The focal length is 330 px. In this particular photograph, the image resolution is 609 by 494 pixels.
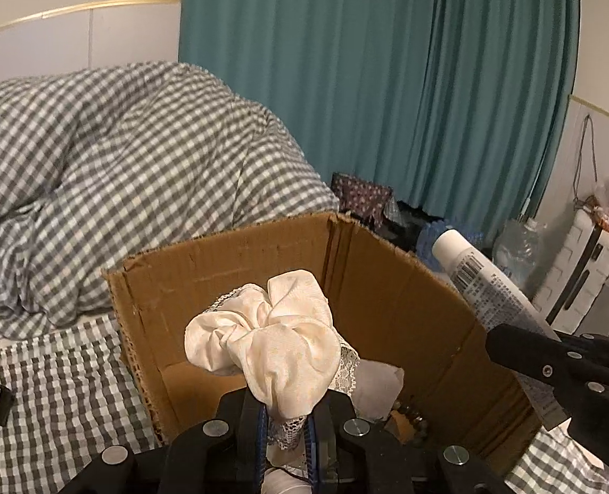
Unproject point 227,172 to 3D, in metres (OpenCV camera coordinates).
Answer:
(-0.105, -0.104, 0.438)

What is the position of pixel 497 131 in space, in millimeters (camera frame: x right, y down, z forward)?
(1144, -713, 1621)

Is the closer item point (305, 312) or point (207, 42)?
point (305, 312)

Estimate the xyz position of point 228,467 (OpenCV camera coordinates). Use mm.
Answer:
(-18, 52, 64)

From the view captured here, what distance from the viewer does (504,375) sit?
19.7 cm

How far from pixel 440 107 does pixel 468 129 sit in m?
0.237

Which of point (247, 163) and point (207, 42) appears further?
point (207, 42)

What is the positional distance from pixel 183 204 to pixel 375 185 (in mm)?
1688

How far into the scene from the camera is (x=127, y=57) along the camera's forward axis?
2.945ft

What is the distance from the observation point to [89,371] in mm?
299

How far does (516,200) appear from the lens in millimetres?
1659

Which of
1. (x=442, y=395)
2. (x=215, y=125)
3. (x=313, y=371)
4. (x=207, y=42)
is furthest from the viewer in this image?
(x=207, y=42)

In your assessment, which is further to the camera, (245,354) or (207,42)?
(207,42)

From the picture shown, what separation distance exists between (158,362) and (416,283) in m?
0.263

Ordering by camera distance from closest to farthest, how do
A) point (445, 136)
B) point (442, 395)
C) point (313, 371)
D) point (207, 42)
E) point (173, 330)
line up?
point (313, 371) → point (442, 395) → point (173, 330) → point (207, 42) → point (445, 136)

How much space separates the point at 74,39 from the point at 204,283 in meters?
1.115

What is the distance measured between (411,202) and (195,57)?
1731 millimetres

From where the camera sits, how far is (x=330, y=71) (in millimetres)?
1504

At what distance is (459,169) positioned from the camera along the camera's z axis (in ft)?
6.447

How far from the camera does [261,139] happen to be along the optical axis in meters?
0.495

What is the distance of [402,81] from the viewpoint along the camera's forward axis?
176.5 cm

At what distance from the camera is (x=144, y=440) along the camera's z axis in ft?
0.795
